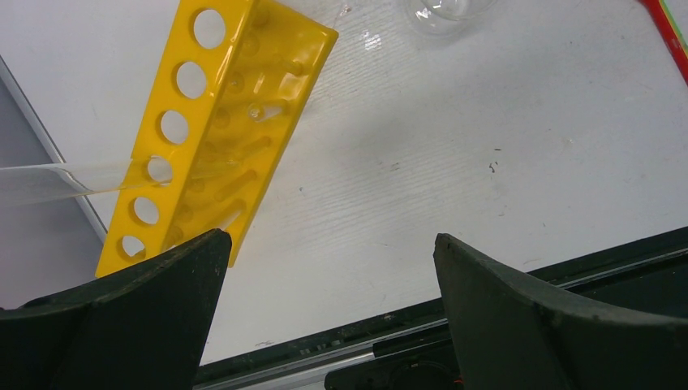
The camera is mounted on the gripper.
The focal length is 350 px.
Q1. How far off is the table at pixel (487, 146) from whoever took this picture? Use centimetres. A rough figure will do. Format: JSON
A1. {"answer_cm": 30}

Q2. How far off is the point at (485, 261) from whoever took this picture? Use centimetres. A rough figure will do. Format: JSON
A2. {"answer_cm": 11}

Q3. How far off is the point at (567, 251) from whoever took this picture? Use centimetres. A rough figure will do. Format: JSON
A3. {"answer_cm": 32}

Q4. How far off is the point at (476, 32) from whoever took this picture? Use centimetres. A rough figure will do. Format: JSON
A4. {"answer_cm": 27}

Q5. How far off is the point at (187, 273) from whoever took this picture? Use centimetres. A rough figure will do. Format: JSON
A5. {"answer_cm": 11}

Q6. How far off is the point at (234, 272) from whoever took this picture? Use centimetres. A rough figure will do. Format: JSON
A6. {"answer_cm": 35}

